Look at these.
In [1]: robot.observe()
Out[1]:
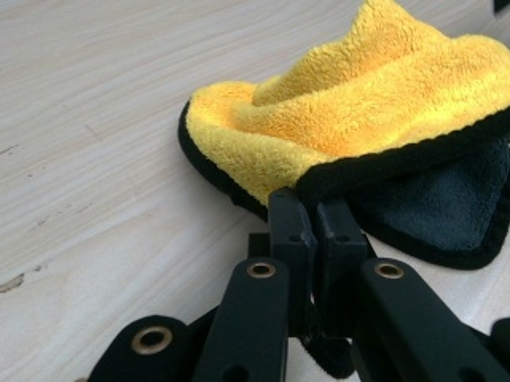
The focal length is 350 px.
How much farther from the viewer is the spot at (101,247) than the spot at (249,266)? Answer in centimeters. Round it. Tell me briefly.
Around 10 cm, I think.

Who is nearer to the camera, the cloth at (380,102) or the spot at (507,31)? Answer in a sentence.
It's the cloth at (380,102).

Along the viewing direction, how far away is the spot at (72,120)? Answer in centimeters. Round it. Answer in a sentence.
The depth is 22 cm.

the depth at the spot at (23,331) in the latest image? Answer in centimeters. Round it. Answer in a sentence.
The spot at (23,331) in the latest image sits about 15 cm away.

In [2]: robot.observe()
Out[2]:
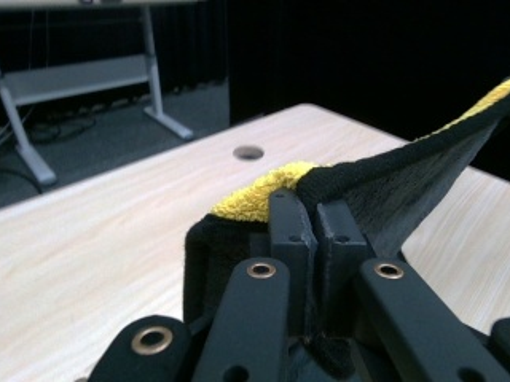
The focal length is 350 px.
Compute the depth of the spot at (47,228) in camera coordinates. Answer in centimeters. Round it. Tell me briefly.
Looks like 41 cm.

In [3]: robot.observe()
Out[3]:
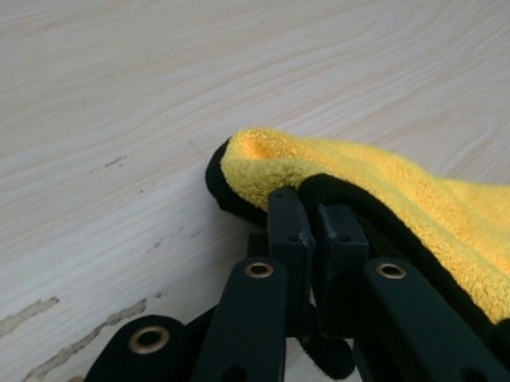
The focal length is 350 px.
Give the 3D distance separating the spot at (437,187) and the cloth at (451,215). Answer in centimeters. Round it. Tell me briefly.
approx 2 cm

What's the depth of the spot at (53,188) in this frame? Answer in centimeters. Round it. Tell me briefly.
Around 19 cm.

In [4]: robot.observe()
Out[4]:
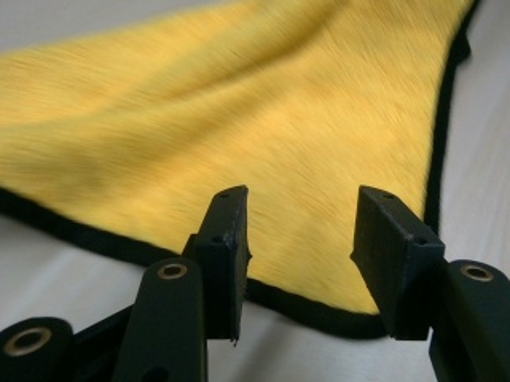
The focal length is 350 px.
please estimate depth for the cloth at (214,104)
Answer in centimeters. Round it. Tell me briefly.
Depth: 19 cm.

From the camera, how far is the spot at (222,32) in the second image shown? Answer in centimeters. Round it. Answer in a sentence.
I'd say 278 cm.

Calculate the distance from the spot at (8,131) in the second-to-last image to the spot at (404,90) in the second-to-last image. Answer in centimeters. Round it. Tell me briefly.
Roughly 27 cm in a straight line.

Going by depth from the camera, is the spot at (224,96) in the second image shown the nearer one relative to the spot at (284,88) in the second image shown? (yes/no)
No.

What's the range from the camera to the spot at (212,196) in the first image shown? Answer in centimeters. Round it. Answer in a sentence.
The depth is 19 cm.

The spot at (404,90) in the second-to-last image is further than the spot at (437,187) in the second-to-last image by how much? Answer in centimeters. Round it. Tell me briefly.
7 cm, approximately.

